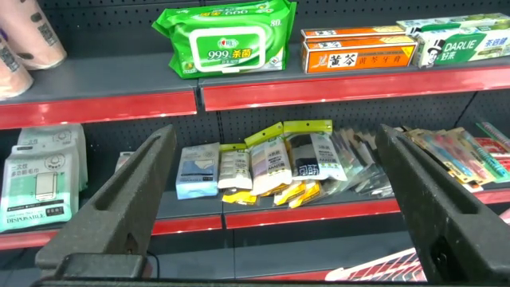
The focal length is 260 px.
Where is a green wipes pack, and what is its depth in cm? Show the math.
Position in the image: (229, 38)
Edge pixels: (172, 44), (289, 34)
Span in pixels = sqrt((289 - 172)^2 + (44 - 34)^2) = 117 px
Real span: about 18.6 cm
Depth = focal length * real span / span in pixels = 260 * 18.6 / 117 = 41.3 cm
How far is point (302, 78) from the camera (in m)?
0.449
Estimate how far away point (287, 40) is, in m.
0.428
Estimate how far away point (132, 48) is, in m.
0.561
